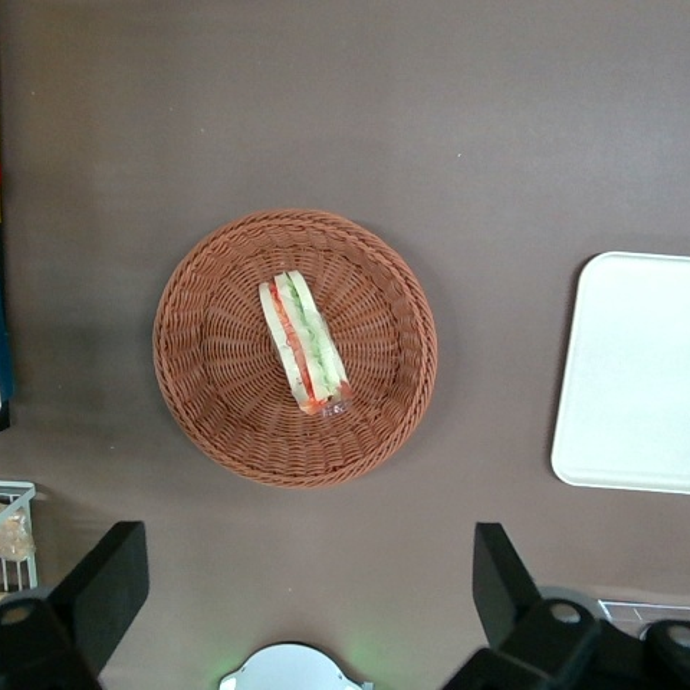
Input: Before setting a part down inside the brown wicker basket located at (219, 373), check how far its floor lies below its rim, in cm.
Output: 4.3 cm
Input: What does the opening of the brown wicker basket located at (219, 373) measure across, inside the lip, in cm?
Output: 27.4 cm
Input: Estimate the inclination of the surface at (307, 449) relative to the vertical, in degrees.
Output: 49 deg
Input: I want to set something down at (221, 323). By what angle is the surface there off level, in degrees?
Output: 1 deg
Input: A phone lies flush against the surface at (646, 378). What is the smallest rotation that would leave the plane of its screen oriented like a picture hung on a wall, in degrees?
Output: 90 deg
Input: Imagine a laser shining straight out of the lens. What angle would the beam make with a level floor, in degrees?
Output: 77 deg
